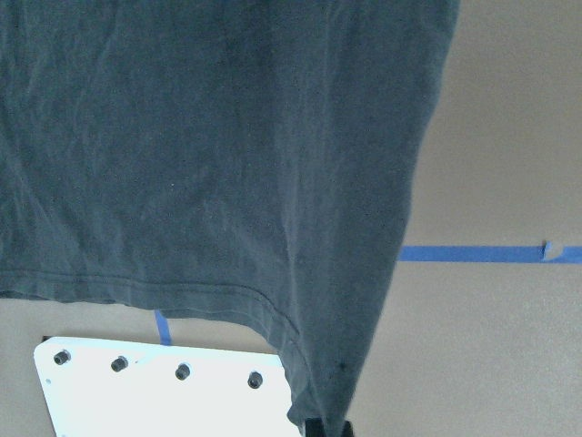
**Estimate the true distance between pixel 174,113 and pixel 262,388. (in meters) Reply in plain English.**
About 0.201m apart.

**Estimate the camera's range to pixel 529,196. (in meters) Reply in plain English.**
0.229m, roughly.

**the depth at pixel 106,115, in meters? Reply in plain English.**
I'd say 0.290m.

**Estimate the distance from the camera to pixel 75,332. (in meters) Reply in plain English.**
About 0.360m from the camera.

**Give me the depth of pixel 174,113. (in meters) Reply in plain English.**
It's 0.276m away.

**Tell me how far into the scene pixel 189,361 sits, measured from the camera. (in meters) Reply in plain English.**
Roughly 0.321m.

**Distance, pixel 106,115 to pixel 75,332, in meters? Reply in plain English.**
They're about 0.192m apart.

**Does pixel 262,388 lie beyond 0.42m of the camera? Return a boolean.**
False

